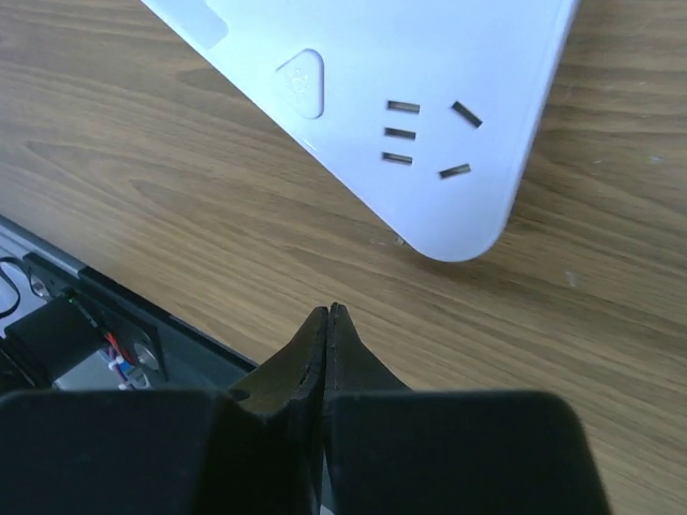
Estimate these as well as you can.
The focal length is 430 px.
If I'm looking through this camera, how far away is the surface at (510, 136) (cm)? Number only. 8
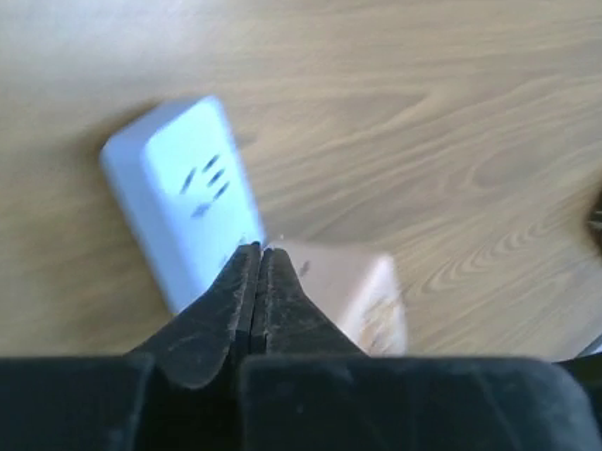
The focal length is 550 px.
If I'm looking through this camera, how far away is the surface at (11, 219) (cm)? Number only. 20
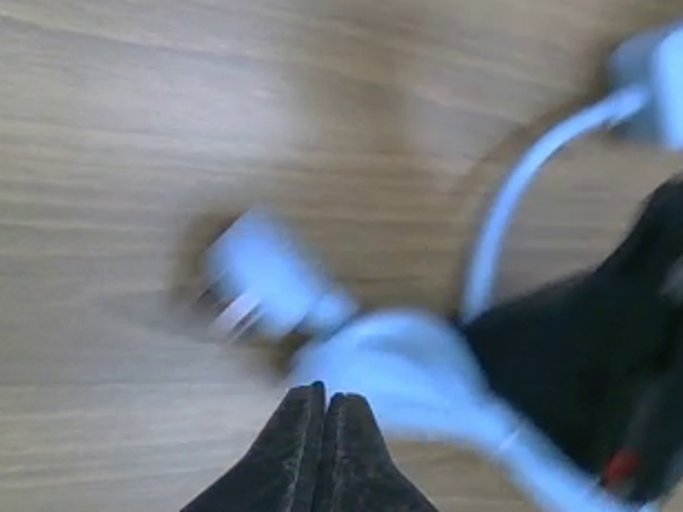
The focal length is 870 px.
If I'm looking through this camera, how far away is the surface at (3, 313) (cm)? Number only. 25
